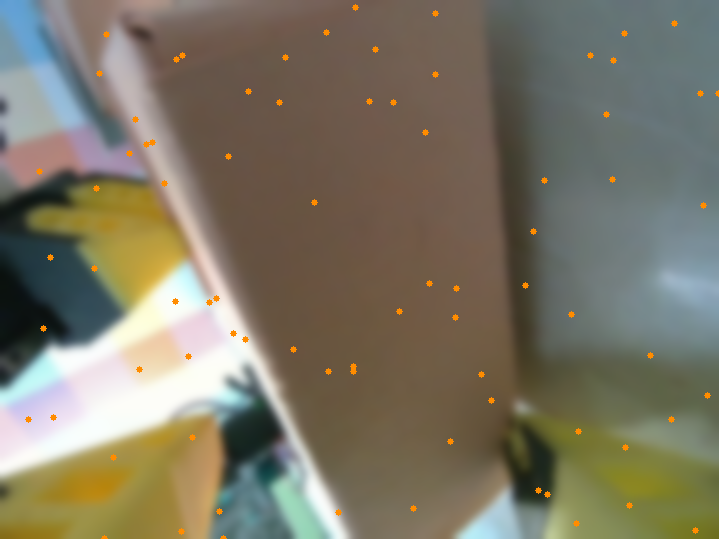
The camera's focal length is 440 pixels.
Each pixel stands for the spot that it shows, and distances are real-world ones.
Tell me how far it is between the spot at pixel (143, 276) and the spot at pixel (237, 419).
0.406m

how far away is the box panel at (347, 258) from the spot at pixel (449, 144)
0.021m

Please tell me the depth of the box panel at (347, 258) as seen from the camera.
0.059m

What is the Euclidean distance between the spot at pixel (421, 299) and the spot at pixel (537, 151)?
0.030m

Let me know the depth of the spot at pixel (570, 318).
0.080m

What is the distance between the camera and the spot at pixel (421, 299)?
0.069m

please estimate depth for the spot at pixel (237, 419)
0.537m

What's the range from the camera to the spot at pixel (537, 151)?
0.070m

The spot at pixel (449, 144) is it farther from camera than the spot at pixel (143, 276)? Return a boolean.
false

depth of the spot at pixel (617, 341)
0.073m

